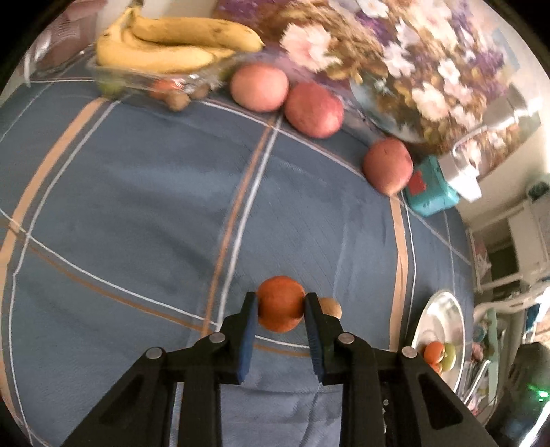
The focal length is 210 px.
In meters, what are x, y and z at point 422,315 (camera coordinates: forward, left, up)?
(0.193, -0.168, -0.087)

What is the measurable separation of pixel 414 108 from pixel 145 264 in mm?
382

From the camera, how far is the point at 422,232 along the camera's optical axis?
0.290 metres

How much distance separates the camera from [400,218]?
0.876ft

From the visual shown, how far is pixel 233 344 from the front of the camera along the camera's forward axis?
0.074 metres

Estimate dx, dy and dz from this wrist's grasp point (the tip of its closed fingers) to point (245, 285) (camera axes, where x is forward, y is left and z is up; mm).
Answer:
(25, 24, 1)

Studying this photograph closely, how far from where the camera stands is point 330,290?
0.604ft

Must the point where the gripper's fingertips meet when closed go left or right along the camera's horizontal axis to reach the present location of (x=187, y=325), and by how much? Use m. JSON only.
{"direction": "left", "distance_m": 0.062}

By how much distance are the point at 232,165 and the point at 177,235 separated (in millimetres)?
81

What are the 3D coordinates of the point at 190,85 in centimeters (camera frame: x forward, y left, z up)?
(14.5, 8.1, 14.4)

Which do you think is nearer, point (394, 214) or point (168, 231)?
point (168, 231)

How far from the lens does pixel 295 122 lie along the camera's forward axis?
0.738 ft

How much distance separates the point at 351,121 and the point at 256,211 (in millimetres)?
224

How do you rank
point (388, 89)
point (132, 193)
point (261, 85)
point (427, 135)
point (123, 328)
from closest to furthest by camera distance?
point (123, 328), point (132, 193), point (261, 85), point (388, 89), point (427, 135)

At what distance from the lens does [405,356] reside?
6.0 cm

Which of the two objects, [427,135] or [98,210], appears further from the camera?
[427,135]

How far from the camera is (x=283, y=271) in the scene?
17.1 cm

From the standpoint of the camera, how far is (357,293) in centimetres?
19.5

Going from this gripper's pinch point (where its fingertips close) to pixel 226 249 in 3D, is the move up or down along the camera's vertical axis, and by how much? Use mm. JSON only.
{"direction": "up", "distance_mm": 28}

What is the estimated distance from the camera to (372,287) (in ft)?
0.673

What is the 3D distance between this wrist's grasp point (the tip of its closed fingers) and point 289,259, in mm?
51

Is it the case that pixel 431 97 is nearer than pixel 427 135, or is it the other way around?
pixel 431 97

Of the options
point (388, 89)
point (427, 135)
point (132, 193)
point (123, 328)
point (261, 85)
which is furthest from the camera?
point (427, 135)

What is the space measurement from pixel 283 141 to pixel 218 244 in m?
0.138

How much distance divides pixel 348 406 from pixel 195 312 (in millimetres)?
118

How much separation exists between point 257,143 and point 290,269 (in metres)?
0.131

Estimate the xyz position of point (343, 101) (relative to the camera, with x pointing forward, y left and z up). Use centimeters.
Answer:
(24.6, -9.4, 20.1)
